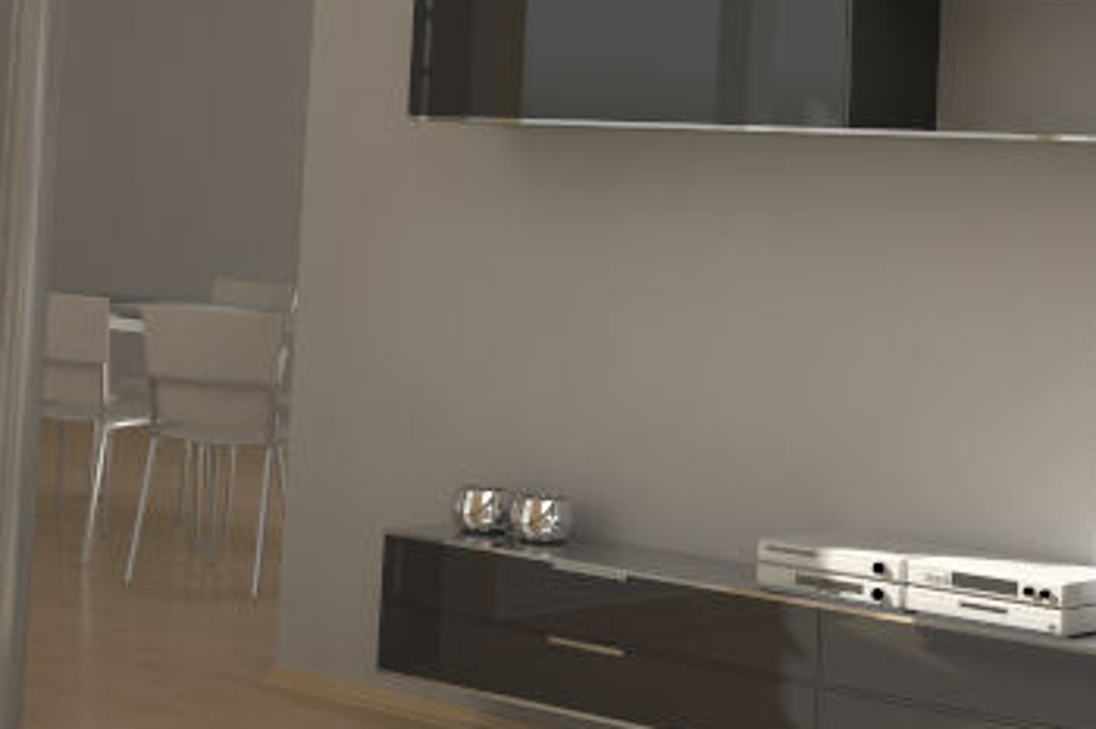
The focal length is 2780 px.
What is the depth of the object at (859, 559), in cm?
539.3
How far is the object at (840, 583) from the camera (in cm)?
539.0
